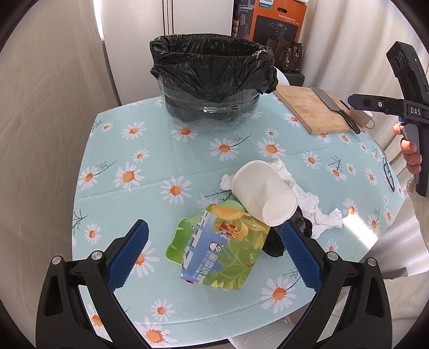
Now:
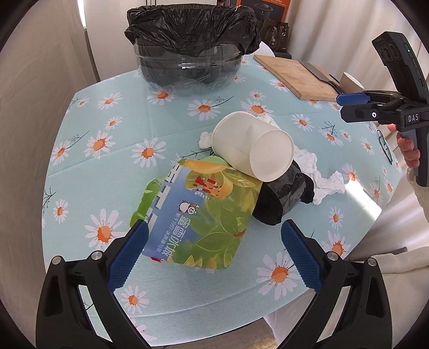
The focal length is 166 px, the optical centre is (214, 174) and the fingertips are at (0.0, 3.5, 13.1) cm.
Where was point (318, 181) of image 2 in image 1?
[319, 219]
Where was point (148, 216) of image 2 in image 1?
[186, 252]
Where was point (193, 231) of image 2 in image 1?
[219, 264]
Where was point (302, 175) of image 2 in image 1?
[303, 219]
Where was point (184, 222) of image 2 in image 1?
[213, 257]
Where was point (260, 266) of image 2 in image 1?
[264, 287]
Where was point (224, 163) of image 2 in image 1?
[242, 208]
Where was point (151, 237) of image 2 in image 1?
[189, 267]
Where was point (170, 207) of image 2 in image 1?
[202, 246]
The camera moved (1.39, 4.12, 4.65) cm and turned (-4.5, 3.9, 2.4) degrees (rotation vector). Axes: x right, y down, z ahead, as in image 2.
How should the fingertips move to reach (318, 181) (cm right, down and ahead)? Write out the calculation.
Same point in image 1: (319, 219)
Lens distortion: too large to triangulate
Depth by eye ≈ 22.4 cm
Right of the camera ≈ 16.6 cm
Down from the camera ≈ 1.2 cm
From the fingertips = (right, down, depth) - fingertips = (16.6, 1.2, 22.4) - (0.0, 3.5, 13.1) = (16.6, -2.3, 9.3) cm
If I closed now, would that point be between the fingertips? no
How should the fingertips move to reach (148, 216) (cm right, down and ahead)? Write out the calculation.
Same point in image 1: (186, 252)
Lens distortion: too large to triangulate
Depth by eye ≈ 11.8 cm
Right of the camera ≈ -5.1 cm
Down from the camera ≈ 3.2 cm
From the fingertips = (right, down, depth) - fingertips = (-5.1, 3.2, 11.8) - (0.0, 3.5, 13.1) = (-5.1, -0.3, -1.3) cm
If I closed now, would that point be between the fingertips? no
